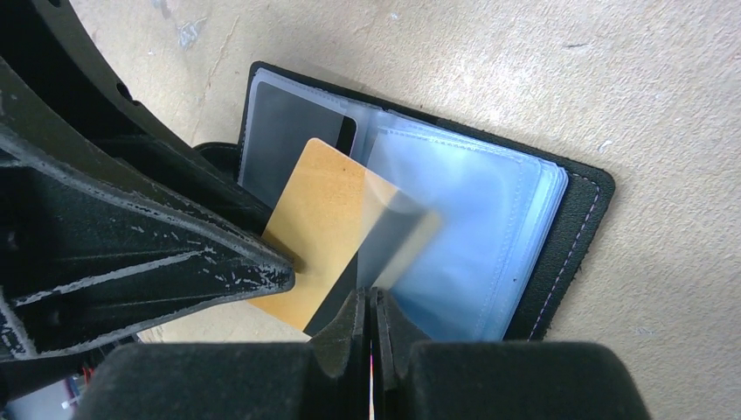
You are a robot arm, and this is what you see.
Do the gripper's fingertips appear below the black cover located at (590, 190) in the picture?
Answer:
yes
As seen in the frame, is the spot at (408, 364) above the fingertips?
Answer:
no
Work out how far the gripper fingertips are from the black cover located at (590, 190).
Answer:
~8.6 centimetres
